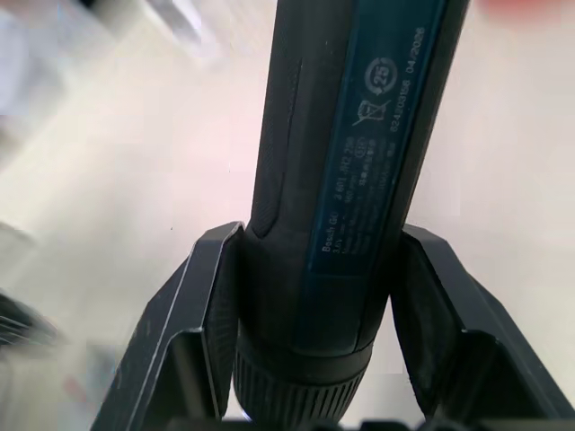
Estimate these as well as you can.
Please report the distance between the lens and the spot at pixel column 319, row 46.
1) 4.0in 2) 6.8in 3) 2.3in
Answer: 3) 2.3in
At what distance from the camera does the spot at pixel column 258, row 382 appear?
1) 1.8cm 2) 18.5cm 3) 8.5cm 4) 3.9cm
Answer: 3) 8.5cm
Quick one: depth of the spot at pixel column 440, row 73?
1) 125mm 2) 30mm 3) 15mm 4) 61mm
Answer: 4) 61mm
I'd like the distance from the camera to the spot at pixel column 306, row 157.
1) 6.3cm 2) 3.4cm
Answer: 1) 6.3cm
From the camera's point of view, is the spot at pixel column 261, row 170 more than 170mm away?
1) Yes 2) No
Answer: 2) No
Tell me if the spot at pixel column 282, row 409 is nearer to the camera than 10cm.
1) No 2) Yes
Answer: 2) Yes
